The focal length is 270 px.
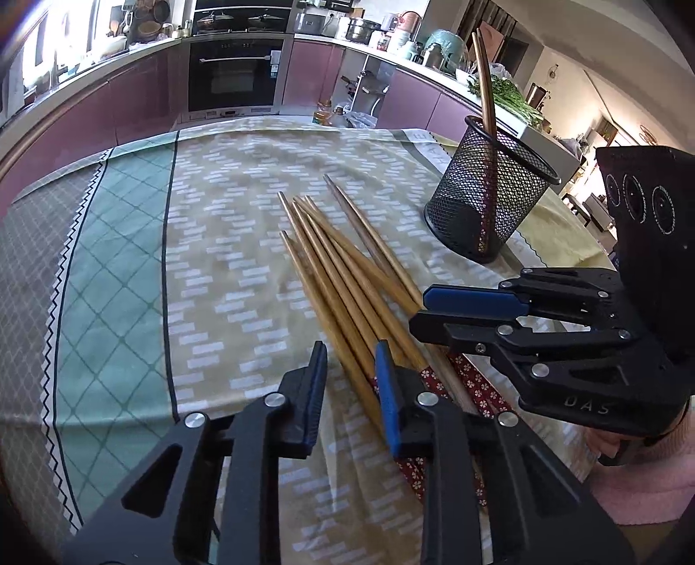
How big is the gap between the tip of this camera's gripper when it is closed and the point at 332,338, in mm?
11

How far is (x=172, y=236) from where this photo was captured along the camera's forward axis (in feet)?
0.48

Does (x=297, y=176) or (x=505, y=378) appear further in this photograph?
(x=297, y=176)

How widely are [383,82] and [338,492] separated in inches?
68.89

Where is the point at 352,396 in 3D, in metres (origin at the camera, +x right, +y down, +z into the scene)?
(0.002, 0.056, 0.121)

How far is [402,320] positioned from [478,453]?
9.7cm

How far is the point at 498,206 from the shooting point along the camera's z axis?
0.559ft

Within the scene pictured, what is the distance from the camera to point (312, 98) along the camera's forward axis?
198.6 centimetres

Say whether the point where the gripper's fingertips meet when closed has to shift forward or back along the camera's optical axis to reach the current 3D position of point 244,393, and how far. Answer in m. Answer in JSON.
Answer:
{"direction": "back", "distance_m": 0.022}

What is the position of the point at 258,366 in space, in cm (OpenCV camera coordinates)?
(-4.4, 4.1, 11.8)

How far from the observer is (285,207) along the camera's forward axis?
188 millimetres

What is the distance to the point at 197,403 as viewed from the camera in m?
0.10

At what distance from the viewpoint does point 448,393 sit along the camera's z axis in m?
0.13

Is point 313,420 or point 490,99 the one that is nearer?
point 313,420

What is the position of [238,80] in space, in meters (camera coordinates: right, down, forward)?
(-0.910, -1.641, 1.583)

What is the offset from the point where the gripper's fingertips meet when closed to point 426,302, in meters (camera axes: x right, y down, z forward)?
(0.043, -0.023, 0.015)

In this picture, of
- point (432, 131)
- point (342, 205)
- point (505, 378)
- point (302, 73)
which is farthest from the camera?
point (302, 73)

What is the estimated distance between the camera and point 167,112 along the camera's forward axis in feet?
4.25

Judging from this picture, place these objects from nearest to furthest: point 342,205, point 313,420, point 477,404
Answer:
point 313,420, point 477,404, point 342,205

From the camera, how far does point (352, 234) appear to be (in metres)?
0.19

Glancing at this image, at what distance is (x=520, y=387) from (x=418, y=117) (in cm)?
124.4

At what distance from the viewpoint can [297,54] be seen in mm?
1569

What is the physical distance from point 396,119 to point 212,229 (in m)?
1.33

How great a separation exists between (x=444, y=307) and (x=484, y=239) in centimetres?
9.0

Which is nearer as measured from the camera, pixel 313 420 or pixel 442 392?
pixel 313 420

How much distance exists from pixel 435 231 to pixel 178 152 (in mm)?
255

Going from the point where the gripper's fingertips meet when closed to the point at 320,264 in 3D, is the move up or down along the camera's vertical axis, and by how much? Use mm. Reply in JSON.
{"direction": "up", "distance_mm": 45}
